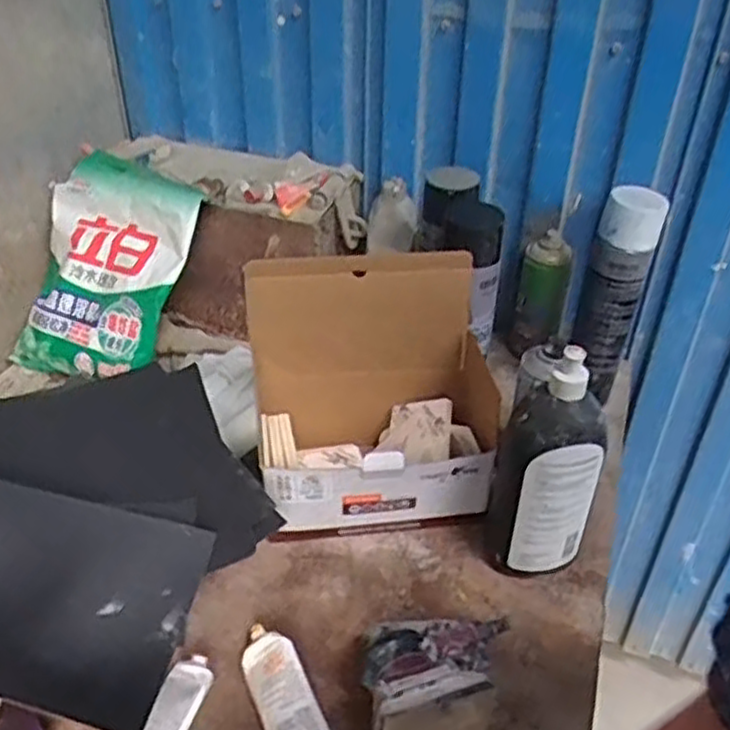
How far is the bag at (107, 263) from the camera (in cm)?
93.4
